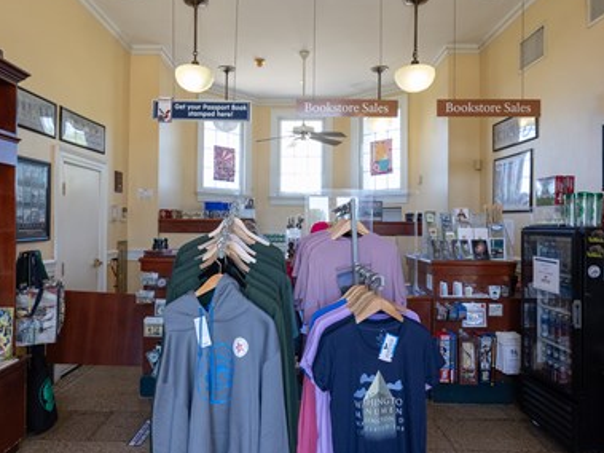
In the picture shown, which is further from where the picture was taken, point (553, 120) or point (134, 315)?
point (553, 120)

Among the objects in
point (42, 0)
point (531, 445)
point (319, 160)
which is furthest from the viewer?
point (319, 160)

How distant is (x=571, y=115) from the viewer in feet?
14.4

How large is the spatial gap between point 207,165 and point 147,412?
538cm

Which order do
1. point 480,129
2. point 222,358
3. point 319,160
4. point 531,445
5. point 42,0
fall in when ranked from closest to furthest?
point 222,358
point 531,445
point 42,0
point 480,129
point 319,160

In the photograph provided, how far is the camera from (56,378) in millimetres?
4547

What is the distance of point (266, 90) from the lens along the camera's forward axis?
8.72m

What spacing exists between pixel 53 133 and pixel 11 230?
63.7 inches

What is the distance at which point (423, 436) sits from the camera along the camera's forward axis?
197cm

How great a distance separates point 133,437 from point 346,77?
649 cm

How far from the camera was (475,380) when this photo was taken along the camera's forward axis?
13.5 feet

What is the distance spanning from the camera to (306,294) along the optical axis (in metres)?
2.65

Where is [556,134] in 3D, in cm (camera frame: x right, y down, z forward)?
(249, -90, 463)

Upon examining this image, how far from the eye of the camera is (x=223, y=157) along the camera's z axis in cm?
877

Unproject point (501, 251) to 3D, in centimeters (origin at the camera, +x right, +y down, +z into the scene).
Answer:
(179, 22, 427)

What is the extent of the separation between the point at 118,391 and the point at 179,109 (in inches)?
109

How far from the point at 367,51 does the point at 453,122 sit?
1.63 m

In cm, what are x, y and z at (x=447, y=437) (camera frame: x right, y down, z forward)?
(109, 160, 357)

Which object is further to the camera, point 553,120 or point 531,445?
point 553,120

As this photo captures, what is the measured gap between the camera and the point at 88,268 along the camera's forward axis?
5222mm

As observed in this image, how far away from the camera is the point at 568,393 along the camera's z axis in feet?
10.8

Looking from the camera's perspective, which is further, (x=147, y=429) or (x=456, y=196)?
(x=456, y=196)

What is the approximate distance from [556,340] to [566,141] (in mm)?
2001
